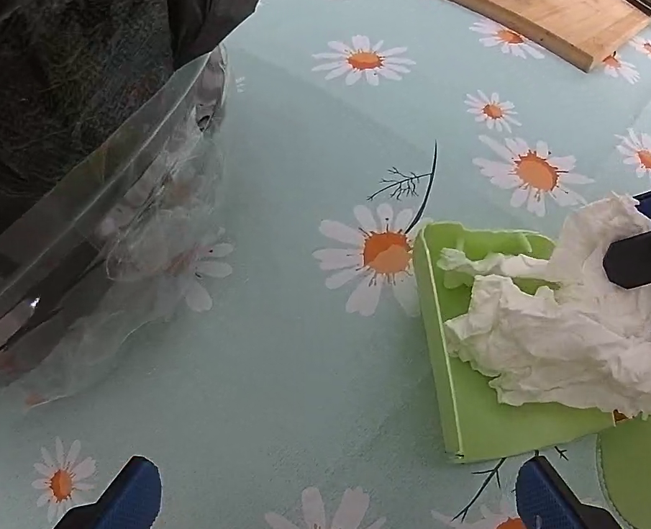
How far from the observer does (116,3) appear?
0.073m

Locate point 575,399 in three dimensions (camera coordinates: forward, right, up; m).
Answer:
(0.135, 0.089, -0.045)

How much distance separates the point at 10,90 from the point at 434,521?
179 millimetres

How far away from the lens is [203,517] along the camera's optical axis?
14.2 cm

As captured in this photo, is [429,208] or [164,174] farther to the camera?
[429,208]

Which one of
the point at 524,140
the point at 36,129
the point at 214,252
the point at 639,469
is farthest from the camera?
the point at 524,140

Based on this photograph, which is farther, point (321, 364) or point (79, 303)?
point (321, 364)

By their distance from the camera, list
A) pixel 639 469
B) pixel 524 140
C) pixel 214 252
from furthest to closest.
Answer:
pixel 524 140
pixel 214 252
pixel 639 469

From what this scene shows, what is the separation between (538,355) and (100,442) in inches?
6.81

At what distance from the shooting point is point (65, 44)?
2.69 inches

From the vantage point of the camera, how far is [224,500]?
0.478 feet

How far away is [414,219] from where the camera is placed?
207mm

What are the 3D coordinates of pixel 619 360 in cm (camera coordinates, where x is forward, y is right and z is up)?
(11.5, 9.3, -2.7)

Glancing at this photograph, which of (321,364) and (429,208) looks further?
(429,208)

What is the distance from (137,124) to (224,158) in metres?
0.130

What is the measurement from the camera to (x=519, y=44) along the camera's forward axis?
302 mm

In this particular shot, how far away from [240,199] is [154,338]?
8.1 centimetres

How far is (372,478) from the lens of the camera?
14.9cm

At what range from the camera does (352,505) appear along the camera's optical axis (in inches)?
5.66

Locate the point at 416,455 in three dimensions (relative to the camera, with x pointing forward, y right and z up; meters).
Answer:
(0.153, 0.034, -0.071)

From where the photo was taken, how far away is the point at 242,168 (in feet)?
0.753

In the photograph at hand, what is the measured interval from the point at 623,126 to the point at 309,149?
0.223 m

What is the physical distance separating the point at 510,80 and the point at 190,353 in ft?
0.870
